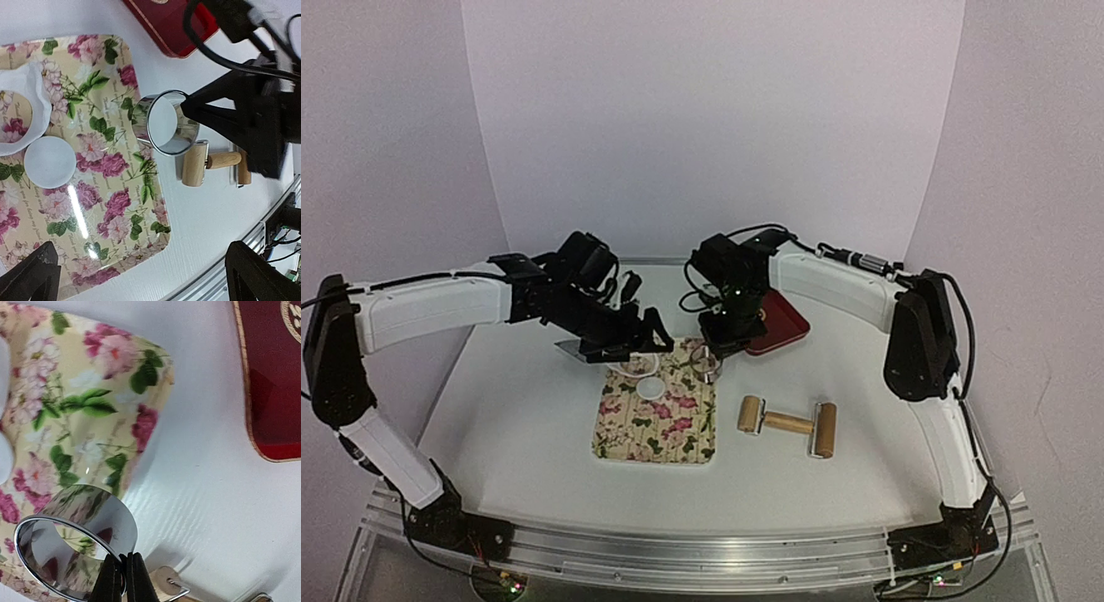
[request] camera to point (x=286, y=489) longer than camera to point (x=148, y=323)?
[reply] yes
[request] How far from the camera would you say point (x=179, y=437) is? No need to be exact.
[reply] 6 inches
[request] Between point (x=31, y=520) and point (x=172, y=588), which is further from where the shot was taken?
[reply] point (x=172, y=588)
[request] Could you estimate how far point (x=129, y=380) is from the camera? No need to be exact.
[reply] 6 inches
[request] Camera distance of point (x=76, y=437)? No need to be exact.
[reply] 6 inches
